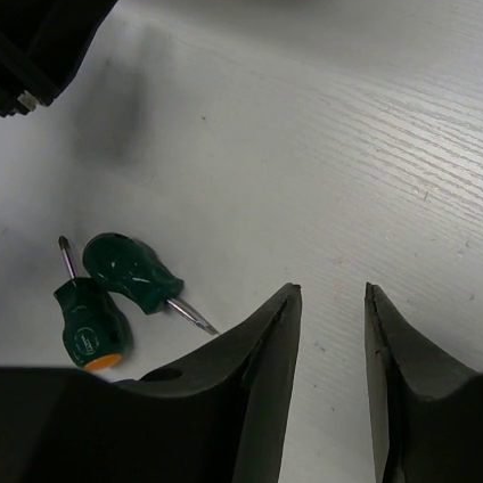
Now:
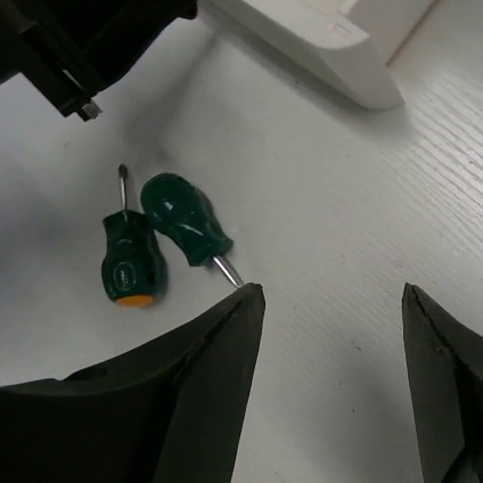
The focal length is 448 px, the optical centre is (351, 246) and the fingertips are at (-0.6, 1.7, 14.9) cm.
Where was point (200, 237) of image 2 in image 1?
[148, 284]
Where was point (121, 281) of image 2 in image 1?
[84, 347]
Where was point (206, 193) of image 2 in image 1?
[146, 241]
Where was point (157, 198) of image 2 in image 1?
[99, 259]
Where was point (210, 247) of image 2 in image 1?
[160, 292]
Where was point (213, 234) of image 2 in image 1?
[160, 278]
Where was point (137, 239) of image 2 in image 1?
[91, 303]
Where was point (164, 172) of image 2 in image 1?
[100, 233]
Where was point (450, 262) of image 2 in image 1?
[384, 246]
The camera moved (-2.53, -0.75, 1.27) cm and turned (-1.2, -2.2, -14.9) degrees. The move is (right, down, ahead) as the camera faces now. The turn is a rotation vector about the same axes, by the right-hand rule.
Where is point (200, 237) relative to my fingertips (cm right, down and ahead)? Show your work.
Match in image 1: (148, 284)
Lens distortion: small
Without the rotation = (148, 284) rotated by (1.2, 2.2, 14.9) degrees = (167, 224)
Shift in x = 167 - 200 = -33 px
Pixels from centre = 167 - 351 = -184 px
Depth = (focal length * move right - pixels from centre * move ahead) / shift = (448 * (-2.53) - (-184) * 1.27) / (-33) = (-1133.44 - (-233.68)) / (-33) = -899.76 / (-33) = 27.3 cm
Right of the camera = (x - centre x) * depth / focal length = (200 - 351) * 27.3 / 448 = -9.2 cm
Down from the camera = (y - centre y) * depth / focal length = (237 - 246) * 27.3 / 448 = -0.5 cm
Offset = (right, down, depth) - fingertips = (-9.2, -0.5, 27.3) - (-0.6, 1.7, 14.9) = (-8.6, -2.2, 12.4) cm
Between the fingers? no
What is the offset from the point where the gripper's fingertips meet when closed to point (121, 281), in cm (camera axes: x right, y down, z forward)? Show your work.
Match in image 1: (84, 347)
Lens distortion: small
Without the rotation = (84, 347) rotated by (1.2, 2.2, 14.9) degrees = (92, 267)
Shift in x = 92 - 121 = -29 px
Pixels from centre = 92 - 351 = -259 px
Depth = (focal length * move right - pixels from centre * move ahead) / shift = (448 * (-2.53) - (-259) * 1.27) / (-29) = (-1133.44 - (-328.93)) / (-29) = -804.51 / (-29) = 27.7 cm
Right of the camera = (x - centre x) * depth / focal length = (121 - 351) * 27.7 / 448 = -14.2 cm
Down from the camera = (y - centre y) * depth / focal length = (281 - 246) * 27.7 / 448 = 2.2 cm
Offset = (right, down, depth) - fingertips = (-14.2, 2.2, 27.7) - (-0.6, 1.7, 14.9) = (-13.6, 0.5, 12.8) cm
Between the fingers? no
